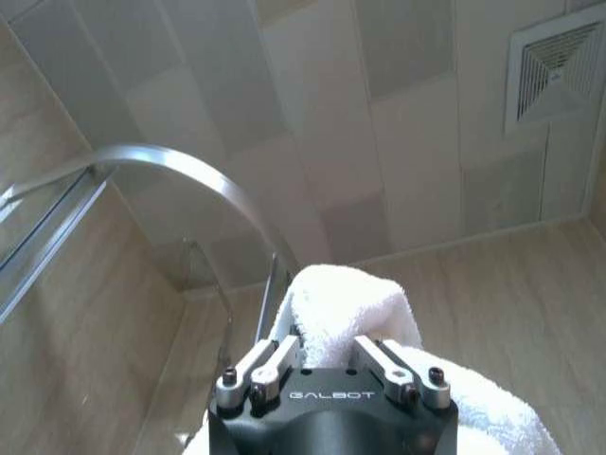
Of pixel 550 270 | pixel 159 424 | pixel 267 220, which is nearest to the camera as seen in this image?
pixel 267 220

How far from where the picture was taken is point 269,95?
116.1cm

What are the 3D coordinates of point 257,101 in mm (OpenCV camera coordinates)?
(-193, -376, 1180)

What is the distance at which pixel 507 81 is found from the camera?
106.6 centimetres

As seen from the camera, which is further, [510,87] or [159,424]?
[159,424]

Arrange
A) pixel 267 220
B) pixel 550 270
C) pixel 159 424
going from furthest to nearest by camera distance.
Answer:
pixel 159 424
pixel 550 270
pixel 267 220

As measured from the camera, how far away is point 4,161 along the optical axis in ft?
3.512

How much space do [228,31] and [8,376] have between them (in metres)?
1.118

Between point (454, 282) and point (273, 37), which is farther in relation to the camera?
point (454, 282)

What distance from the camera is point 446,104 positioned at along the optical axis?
1125 mm

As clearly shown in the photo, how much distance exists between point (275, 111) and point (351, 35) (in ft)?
1.140

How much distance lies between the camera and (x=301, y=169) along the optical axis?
131.2cm

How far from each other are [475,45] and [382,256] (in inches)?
30.18

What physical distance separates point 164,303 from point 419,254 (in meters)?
1.339

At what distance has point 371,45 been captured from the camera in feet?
3.425

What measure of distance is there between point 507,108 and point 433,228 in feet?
1.522

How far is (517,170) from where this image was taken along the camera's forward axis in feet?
4.025

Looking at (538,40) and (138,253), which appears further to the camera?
(138,253)

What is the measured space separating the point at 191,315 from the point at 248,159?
83.9 centimetres

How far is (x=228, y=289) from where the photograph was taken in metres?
1.733

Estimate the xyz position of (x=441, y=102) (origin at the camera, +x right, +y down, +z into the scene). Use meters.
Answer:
(0.489, -0.355, 1.121)

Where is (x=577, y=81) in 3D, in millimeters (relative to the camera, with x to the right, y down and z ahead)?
(916, -387, 1047)

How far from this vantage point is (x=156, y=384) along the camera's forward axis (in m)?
1.528
